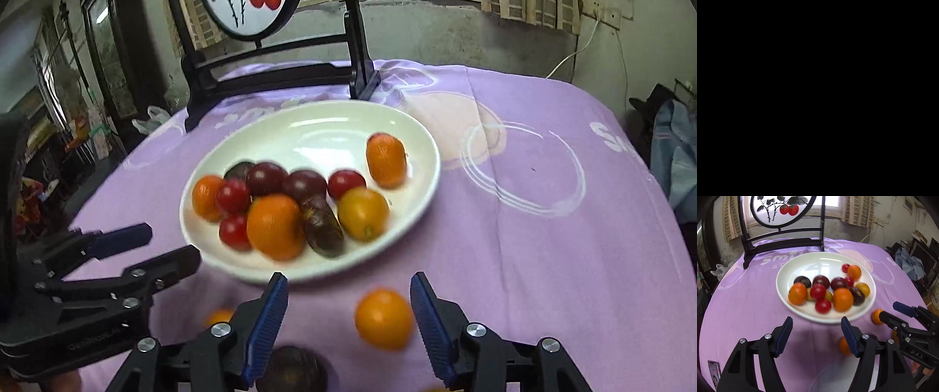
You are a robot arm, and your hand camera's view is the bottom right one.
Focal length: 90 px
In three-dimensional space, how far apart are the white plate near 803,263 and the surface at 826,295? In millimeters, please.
My estimate is 155 millimeters.

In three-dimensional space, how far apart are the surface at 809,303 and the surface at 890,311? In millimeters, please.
My estimate is 219 millimeters.

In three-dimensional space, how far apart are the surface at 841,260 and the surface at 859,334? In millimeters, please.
My estimate is 268 millimeters.

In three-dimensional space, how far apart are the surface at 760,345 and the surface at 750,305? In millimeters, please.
My estimate is 181 millimeters.

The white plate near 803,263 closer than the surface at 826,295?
Nope.

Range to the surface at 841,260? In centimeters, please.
It's roughly 29 centimeters from the lens.

